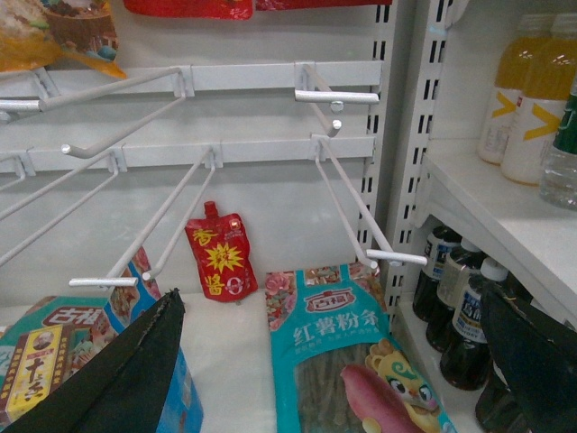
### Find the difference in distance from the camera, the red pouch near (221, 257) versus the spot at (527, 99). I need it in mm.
177

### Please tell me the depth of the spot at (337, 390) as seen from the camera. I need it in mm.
429

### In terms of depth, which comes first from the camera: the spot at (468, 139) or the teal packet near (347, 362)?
teal packet near (347, 362)

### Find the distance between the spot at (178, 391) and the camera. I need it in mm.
395

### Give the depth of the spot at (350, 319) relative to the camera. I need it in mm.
514

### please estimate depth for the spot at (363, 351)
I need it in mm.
463

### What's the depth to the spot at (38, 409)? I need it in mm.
62

